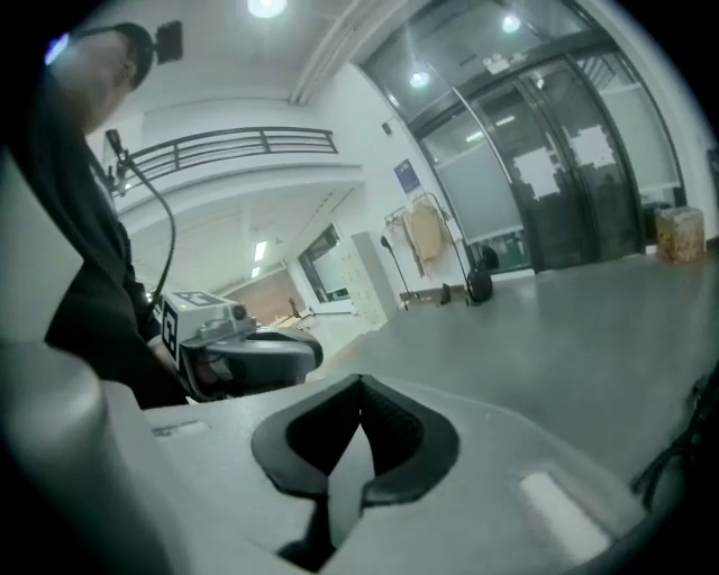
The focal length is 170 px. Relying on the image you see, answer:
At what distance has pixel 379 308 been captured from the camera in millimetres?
3249

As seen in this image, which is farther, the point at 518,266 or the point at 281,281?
the point at 281,281

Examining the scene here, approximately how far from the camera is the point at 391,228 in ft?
8.682

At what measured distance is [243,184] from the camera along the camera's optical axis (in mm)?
1606

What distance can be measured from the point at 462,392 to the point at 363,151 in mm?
3396

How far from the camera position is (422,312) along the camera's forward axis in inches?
106.10

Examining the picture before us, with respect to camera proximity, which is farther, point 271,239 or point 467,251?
point 271,239

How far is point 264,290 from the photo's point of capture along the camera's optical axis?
501.7 cm

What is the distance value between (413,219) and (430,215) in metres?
0.241

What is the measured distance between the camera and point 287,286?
5457mm

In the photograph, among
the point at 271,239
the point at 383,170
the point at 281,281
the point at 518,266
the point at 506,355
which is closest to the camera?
the point at 506,355

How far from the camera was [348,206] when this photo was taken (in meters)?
3.221

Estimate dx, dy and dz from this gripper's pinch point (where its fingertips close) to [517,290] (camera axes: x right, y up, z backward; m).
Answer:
(1.964, 0.028, -1.572)

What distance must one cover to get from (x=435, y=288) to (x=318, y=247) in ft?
11.972

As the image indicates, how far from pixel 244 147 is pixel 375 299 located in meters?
3.378

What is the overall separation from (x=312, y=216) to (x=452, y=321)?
302.4 centimetres

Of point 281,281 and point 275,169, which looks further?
point 281,281

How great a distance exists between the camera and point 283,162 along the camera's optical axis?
2.138m

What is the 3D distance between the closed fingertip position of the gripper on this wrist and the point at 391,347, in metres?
2.248

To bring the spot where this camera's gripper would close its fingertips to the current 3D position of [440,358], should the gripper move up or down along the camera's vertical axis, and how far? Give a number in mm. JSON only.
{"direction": "down", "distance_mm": 633}

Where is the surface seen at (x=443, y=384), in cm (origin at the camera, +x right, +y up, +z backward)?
(67.5, -78.9, -120.1)

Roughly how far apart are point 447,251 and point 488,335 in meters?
1.336

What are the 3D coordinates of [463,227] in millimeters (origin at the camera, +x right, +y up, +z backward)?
(1518, 900, -2210)

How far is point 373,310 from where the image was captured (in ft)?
11.125

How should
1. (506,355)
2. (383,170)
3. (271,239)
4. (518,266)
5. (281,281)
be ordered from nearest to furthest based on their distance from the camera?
1. (506,355)
2. (518,266)
3. (383,170)
4. (271,239)
5. (281,281)

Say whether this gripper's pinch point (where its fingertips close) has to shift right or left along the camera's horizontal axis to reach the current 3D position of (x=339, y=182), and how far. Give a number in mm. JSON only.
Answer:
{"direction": "left", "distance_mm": 314}

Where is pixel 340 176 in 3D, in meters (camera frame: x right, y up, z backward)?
(-0.308, 1.752, -2.382)
